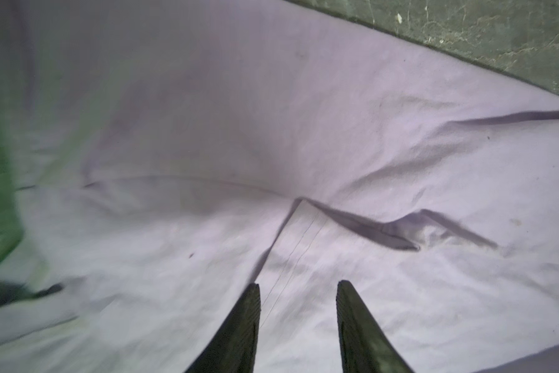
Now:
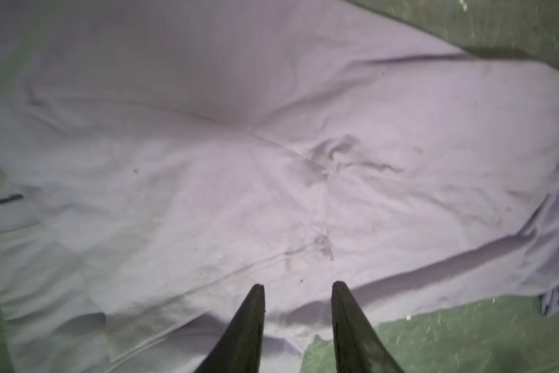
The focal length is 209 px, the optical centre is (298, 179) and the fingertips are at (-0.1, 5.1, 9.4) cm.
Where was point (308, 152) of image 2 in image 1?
[388, 229]
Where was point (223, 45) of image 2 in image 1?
[303, 111]
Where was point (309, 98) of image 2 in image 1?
[395, 166]
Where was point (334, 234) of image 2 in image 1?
[408, 324]
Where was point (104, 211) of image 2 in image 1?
[151, 302]
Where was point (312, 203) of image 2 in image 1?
[387, 288]
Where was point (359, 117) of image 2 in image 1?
[454, 186]
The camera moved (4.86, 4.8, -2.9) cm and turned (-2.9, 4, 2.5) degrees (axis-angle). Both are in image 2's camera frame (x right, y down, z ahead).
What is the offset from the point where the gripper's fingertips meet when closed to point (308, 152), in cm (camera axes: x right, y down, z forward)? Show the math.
Same point in image 1: (388, 229)
Lens distortion: small
Corrected for the turn = (388, 229) rotated by (2.9, -4, -2.5) degrees = (372, 213)
Parallax in x = 372 − 308 = 64 px
Pixels from centre = 372 − 298 = 74 px
Depth = (focal length × move right − pixels from centre × move ahead) ÷ parallax = (209 × 4.86 − 74 × (-2.9)) ÷ 64 = (1015.74 − (-214.6)) ÷ 64 = 1230.34 ÷ 64 = 19.2 cm
Right of the camera = (x − centre x) × depth ÷ focal length = (308 − 298) × 19.2 ÷ 209 = 0.9 cm
Down from the camera = (y − centre y) × depth ÷ focal length = (152 − 179) × 19.2 ÷ 209 = -2.5 cm
From the fingertips = (right, down, depth) − fingertips = (0.9, -2.5, 19.2) − (-0.1, 5.1, 9.4) = (1.0, -7.6, 9.8) cm
Would closing now pinch that exact spot? no
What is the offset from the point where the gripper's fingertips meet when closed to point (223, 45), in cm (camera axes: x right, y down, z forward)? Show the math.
Same point in image 1: (303, 111)
Lens distortion: small
Corrected for the turn = (303, 111) rotated by (2.9, -4, -2.5) degrees = (285, 99)
Parallax in x = 285 − 223 = 62 px
Pixels from centre = 285 − 298 = -13 px
Depth = (focal length × move right − pixels from centre × move ahead) ÷ parallax = (209 × 4.86 − (-13) × (-2.9)) ÷ 62 = (1015.74 − 37.7) ÷ 62 = 978.04 ÷ 62 = 15.8 cm
Right of the camera ≈ -5.7 cm
Down from the camera ≈ -9.4 cm
From the fingertips = (right, down, depth) − fingertips = (-5.7, -9.4, 15.8) − (-0.1, 5.1, 9.4) = (-5.6, -14.5, 6.4) cm
Would closing now pinch that exact spot? no
